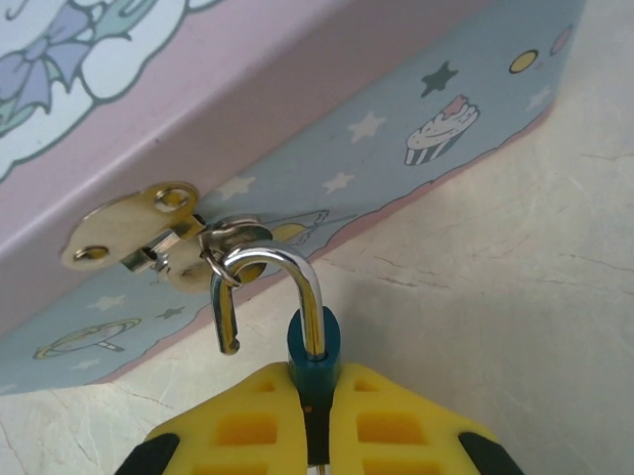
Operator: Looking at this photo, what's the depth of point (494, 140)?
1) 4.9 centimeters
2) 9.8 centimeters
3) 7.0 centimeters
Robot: 2)
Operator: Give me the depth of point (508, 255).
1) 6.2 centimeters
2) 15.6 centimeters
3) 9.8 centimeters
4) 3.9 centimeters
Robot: 3)
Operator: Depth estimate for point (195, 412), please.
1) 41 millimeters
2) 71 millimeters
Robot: 2)
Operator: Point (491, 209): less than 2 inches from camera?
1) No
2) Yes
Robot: 1)
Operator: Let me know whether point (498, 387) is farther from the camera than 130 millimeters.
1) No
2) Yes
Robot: 1)
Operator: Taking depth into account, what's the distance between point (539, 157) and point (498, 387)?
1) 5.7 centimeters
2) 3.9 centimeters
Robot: 1)
